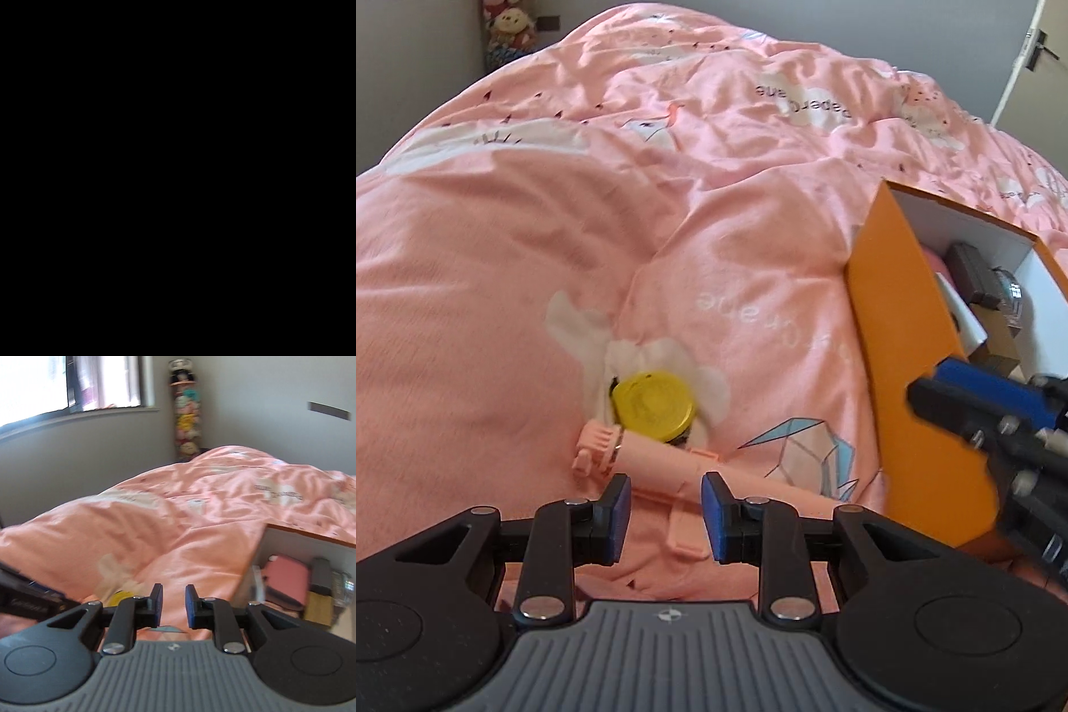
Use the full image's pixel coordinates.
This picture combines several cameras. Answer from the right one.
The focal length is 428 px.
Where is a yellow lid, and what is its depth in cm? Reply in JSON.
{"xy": [653, 406], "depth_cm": 27.9}
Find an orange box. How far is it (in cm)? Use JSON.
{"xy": [913, 355], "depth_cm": 25.3}
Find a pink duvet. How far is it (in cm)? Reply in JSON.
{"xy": [449, 321], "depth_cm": 18.3}
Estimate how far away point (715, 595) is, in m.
0.225
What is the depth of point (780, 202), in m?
0.366
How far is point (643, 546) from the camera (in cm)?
24.3
